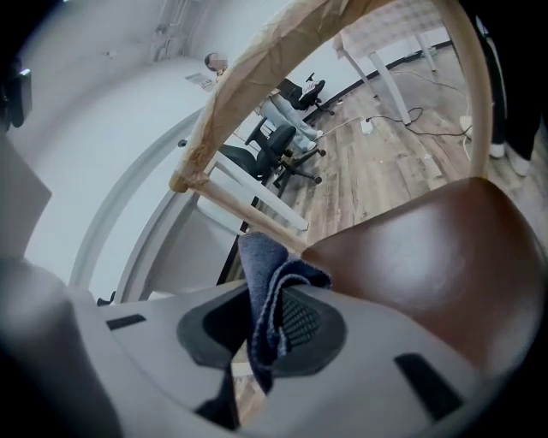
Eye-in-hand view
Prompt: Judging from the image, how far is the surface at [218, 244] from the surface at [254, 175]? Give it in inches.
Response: 34 inches

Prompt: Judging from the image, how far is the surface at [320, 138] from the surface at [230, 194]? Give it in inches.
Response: 67 inches

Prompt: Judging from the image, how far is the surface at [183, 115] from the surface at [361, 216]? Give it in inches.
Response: 85 inches

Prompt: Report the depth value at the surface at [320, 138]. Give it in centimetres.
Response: 138 centimetres

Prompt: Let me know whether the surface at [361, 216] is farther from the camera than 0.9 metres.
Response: no

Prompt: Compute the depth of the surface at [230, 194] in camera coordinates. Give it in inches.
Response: 7 inches

